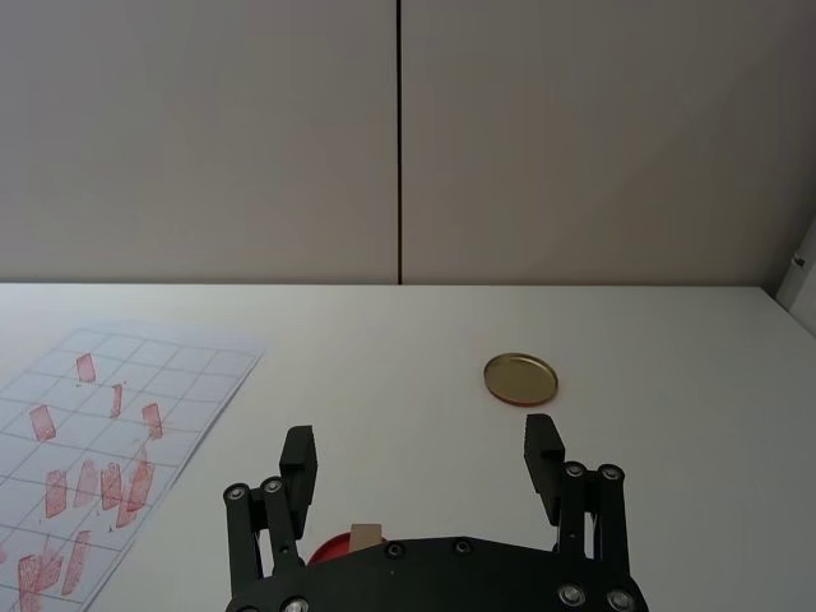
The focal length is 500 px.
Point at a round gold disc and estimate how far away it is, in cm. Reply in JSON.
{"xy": [519, 379], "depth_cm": 45.5}
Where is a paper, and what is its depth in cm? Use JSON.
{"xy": [106, 417], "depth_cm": 41.1}
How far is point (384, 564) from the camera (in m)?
0.112
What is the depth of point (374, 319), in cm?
52.5
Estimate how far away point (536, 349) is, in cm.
49.1
